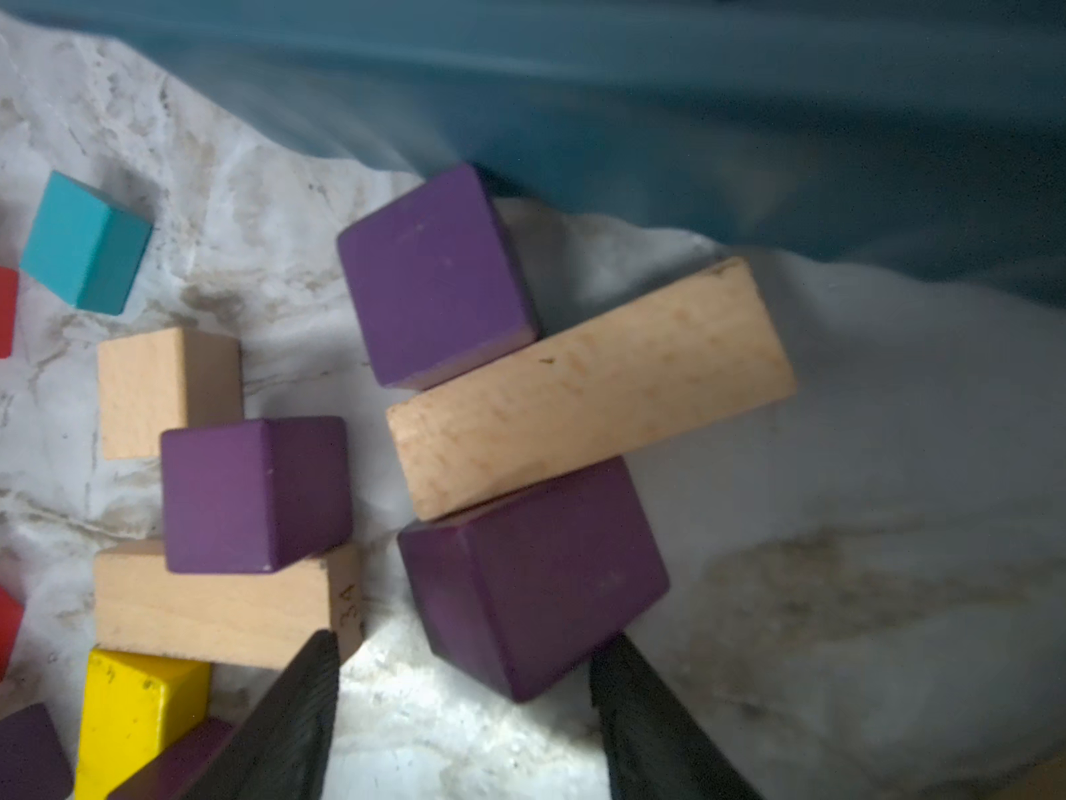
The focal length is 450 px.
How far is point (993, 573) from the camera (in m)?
0.079
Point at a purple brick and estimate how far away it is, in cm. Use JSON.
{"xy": [257, 495], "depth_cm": 8.9}
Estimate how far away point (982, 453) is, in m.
0.080
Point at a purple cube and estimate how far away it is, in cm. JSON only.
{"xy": [430, 268], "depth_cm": 8.5}
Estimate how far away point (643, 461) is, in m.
0.096
